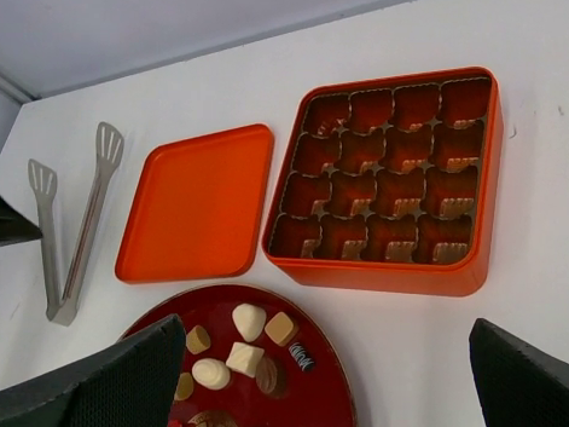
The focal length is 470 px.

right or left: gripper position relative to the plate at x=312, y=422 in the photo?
Right.
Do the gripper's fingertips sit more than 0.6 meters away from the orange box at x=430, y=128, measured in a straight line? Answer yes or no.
No.
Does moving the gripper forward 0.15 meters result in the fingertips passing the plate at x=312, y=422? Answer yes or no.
Yes.
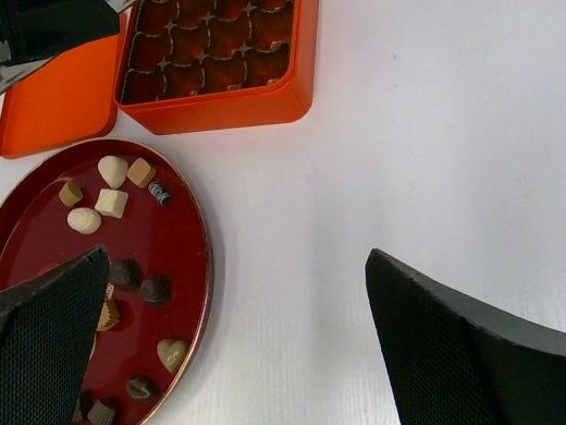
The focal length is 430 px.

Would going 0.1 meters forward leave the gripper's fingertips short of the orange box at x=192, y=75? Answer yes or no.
Yes.
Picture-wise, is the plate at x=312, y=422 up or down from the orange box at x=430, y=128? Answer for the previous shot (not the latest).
Down.
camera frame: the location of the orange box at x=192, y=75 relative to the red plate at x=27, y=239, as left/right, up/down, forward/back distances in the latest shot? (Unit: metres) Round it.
Right 0.20 meters, up 0.16 meters and back 0.07 meters.
